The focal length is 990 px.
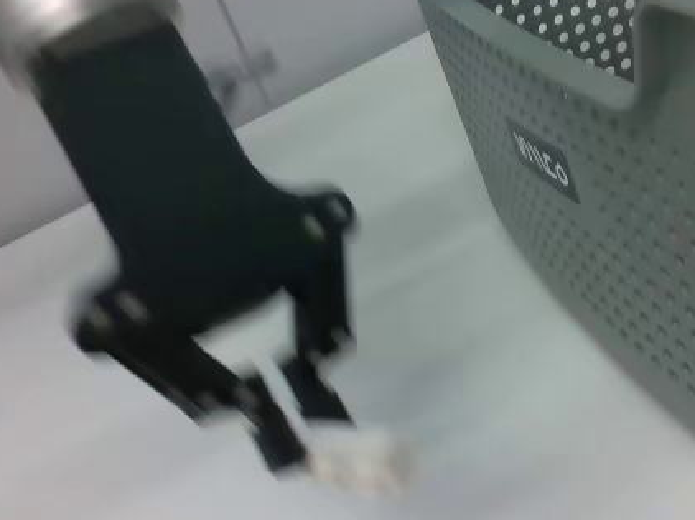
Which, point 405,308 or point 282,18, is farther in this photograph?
point 282,18

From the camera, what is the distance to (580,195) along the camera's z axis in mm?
352

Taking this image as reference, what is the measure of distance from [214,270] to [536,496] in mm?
160

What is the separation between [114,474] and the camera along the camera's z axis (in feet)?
1.637

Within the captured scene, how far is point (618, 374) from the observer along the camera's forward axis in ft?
1.375

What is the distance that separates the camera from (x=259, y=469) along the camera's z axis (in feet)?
1.505

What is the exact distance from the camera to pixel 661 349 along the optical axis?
1.148 feet

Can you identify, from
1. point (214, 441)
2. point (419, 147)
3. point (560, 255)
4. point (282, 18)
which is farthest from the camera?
point (282, 18)

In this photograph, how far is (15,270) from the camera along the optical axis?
74.7cm

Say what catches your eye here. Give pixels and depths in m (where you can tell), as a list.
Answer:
- small white block [359,461]
- storage bin [653,252]: 0.316 m

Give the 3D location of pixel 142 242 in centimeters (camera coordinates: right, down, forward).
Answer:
(-6.4, -0.5, 31.2)

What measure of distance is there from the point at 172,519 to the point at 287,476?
0.057 meters

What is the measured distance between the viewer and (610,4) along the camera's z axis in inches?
21.31

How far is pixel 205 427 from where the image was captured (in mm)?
502

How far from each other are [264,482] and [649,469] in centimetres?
17.1

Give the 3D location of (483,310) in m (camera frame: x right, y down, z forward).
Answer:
(0.067, 0.025, 0.490)

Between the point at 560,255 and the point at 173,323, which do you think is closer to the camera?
the point at 173,323

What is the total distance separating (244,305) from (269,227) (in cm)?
2.6
